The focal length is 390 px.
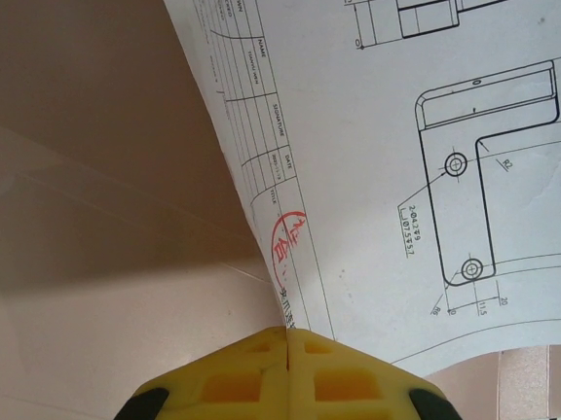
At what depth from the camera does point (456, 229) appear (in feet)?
0.442

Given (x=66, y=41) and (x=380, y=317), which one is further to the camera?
(x=380, y=317)

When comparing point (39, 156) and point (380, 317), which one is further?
point (380, 317)

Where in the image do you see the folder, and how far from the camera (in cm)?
(87,71), 10.8 cm

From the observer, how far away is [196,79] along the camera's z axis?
114mm

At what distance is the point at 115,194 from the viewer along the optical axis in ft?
0.380

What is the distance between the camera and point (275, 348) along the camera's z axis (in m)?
0.079

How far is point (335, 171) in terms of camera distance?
0.123m

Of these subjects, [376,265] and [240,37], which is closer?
[240,37]

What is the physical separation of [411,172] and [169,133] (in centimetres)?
7.8

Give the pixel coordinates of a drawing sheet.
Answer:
[407, 168]

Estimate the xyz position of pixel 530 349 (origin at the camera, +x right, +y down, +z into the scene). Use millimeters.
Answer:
(101, 57, 155)

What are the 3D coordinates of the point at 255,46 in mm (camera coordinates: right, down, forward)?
(-7, -48, 111)

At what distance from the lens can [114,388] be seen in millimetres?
126

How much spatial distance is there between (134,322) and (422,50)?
0.414 feet

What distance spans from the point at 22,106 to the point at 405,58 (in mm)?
114

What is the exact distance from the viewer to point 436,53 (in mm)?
122

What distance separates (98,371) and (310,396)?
9.2 cm

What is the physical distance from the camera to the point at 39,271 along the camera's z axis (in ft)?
0.379
